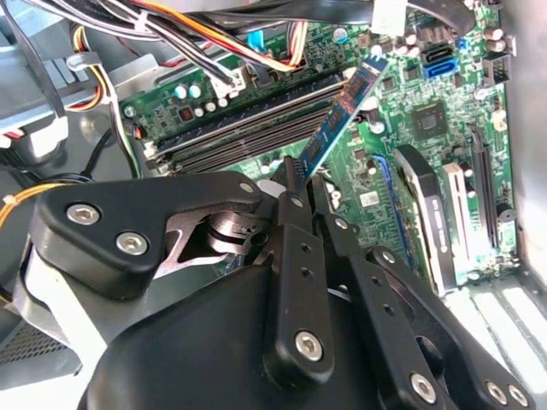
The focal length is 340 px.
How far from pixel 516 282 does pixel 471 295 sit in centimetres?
3.7

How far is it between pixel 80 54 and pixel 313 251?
0.188 metres

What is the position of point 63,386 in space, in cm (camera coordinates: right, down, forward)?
(-10.0, 8.8, 16.0)

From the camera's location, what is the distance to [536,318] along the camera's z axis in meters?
0.250

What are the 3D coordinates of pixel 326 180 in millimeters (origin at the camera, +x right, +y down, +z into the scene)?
(40, -16, 255)

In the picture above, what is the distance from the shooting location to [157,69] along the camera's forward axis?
23.2cm

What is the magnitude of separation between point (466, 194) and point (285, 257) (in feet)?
0.660

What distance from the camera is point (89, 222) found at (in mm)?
72

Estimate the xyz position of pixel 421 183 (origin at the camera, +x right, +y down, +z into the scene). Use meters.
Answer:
(0.078, -0.010, 0.177)

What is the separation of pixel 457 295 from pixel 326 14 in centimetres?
26.1

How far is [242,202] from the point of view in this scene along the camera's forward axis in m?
0.109

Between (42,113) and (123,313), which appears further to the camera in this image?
(42,113)

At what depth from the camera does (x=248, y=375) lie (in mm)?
61

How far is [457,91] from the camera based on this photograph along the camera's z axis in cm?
21.7

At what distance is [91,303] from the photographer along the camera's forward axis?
0.225ft

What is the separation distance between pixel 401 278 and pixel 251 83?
0.157m

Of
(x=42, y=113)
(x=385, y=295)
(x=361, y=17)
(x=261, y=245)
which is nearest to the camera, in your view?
(x=385, y=295)

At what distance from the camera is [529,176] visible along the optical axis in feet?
0.749

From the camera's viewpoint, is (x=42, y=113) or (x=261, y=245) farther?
(x=42, y=113)

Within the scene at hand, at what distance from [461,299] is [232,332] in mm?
285

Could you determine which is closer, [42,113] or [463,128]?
[42,113]

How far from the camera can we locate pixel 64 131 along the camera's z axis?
7.28 inches

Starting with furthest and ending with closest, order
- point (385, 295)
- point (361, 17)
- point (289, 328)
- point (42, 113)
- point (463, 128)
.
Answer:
point (463, 128) > point (42, 113) > point (361, 17) > point (385, 295) > point (289, 328)
